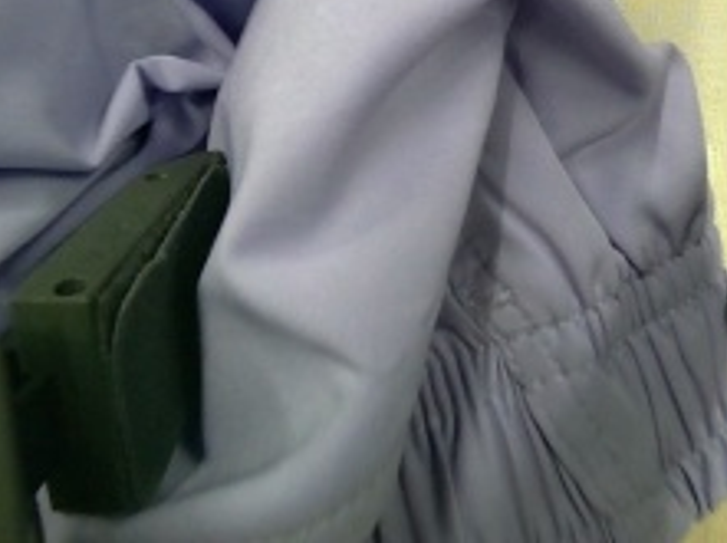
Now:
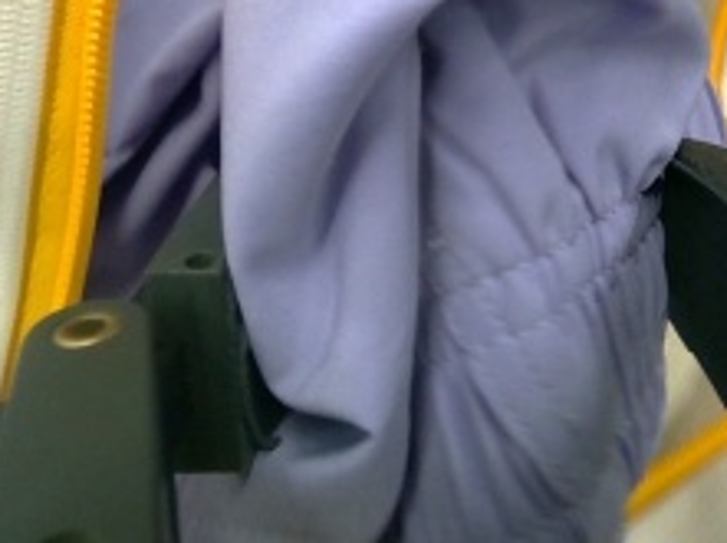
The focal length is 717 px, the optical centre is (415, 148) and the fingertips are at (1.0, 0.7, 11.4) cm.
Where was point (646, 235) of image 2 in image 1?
[194, 15]
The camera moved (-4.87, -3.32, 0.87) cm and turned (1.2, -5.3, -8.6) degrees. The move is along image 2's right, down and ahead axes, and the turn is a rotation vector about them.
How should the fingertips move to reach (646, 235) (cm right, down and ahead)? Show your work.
Match in image 1: (194, 15)
Lens distortion: small
Without the rotation = (194, 15) rotated by (-1.2, 5.3, 8.6) degrees = (286, 7)
Parallax in x = 286 − 646 = -360 px
Pixels from centre = 286 − 415 = -129 px
Depth = (focal length × move right − pixels from centre × move ahead) / parallax = (717 × (-4.87) − (-129) × 0.87) / (-360) = (-3491.79 − (-112.23)) / (-360) = -3379.56 / (-360) = 9.4 cm
Right of the camera = (x − centre x) × depth / focal length = (646 − 415) × 9.4 / 717 = 3.0 cm
Down from the camera = (y − centre y) × depth / focal length = (235 − 148) × 9.4 / 717 = 1.1 cm
Offset = (right, down, depth) − fingertips = (3.0, 1.1, 9.4) − (1.0, 0.7, 11.4) = (2.0, 0.4, -2.0) cm
Between the fingers? maybe
